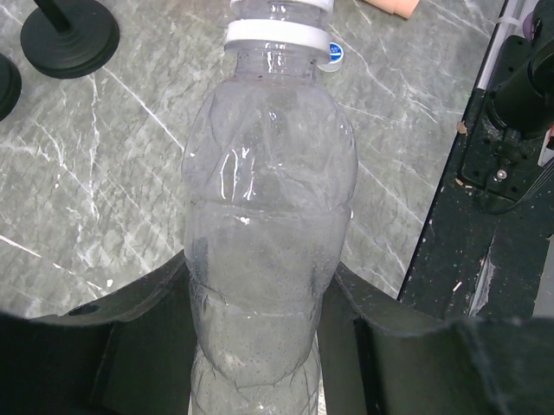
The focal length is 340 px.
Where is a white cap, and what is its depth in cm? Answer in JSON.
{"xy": [256, 29], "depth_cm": 8.9}
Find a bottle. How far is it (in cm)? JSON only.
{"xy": [270, 160], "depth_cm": 8.2}
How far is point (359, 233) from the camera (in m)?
0.337
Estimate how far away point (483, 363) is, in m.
0.032
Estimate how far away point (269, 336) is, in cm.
8.9
